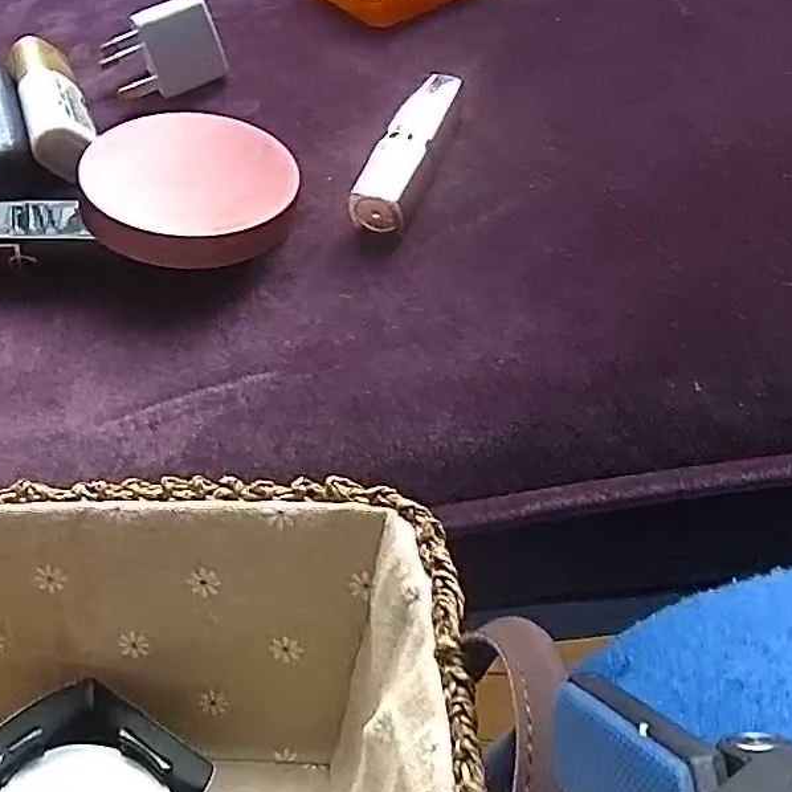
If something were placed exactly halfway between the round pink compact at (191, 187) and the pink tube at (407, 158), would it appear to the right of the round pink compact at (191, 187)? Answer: Yes
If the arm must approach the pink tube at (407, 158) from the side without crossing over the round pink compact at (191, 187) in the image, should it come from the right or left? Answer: Right
